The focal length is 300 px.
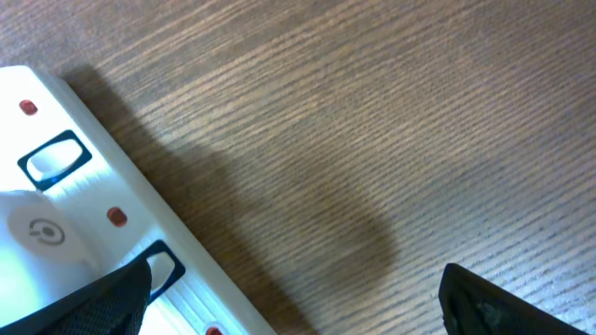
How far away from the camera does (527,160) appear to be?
0.377 ft

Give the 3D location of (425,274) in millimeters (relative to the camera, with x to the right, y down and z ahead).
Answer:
(50, 42, 116)

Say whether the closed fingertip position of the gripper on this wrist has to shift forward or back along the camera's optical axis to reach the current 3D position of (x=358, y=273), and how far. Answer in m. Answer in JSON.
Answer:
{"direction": "forward", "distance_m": 0.024}

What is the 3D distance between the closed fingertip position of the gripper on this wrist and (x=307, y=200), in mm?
35

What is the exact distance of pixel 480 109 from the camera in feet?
0.386

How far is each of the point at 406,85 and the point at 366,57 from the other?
0.065 ft

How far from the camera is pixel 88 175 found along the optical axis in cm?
11.0

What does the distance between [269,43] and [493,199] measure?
0.357ft

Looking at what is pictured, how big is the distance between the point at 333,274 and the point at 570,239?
0.294 ft

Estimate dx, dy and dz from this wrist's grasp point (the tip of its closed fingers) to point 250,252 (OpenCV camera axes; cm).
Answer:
(-1.8, 0.0, 2.8)

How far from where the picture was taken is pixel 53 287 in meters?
0.079

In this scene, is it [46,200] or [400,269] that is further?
[400,269]

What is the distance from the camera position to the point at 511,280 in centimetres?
11.3

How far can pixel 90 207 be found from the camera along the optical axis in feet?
0.350

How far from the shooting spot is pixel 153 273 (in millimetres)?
104

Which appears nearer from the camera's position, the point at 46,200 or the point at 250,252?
the point at 46,200

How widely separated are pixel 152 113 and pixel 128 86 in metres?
0.017

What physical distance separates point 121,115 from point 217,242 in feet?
0.228

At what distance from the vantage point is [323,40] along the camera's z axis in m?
0.124

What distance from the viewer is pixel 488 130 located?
0.384 feet

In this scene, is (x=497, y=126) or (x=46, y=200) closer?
(x=46, y=200)

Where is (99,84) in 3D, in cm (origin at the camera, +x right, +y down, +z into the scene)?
(-8.7, -3.7, 13.3)

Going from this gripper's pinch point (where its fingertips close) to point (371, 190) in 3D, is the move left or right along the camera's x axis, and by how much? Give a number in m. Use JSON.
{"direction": "right", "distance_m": 0.030}

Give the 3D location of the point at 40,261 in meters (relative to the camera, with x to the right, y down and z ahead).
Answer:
(-0.067, 0.025, 0.079)

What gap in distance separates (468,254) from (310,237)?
61 millimetres
